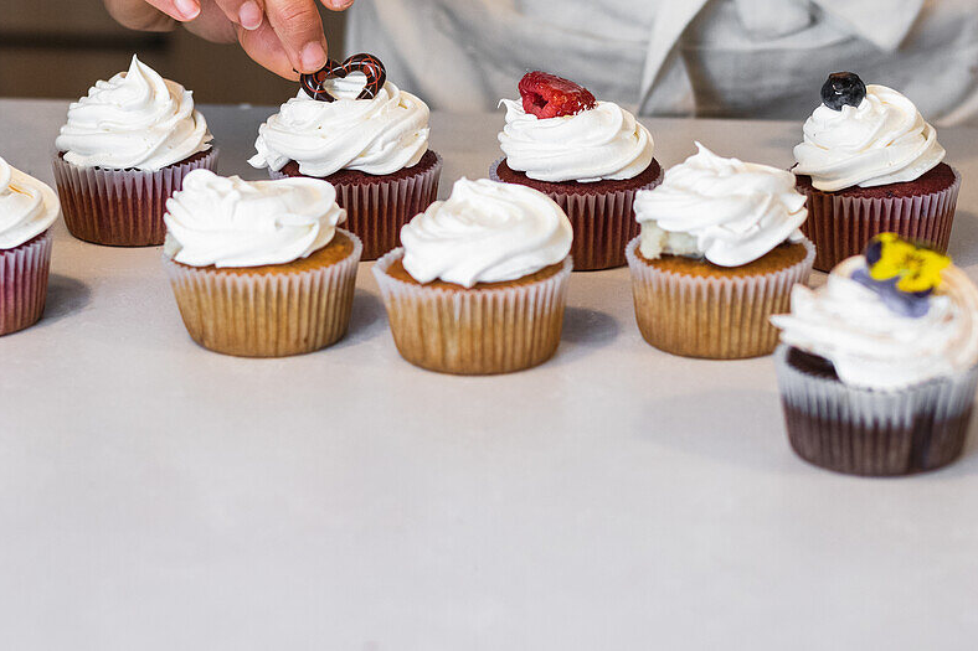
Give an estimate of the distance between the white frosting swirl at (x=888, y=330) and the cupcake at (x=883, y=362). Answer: 1.0 cm.
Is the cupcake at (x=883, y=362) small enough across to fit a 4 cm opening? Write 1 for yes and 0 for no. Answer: 0
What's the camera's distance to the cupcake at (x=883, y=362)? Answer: 73.6 cm.
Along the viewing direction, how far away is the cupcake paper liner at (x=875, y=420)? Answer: 74.0 cm.
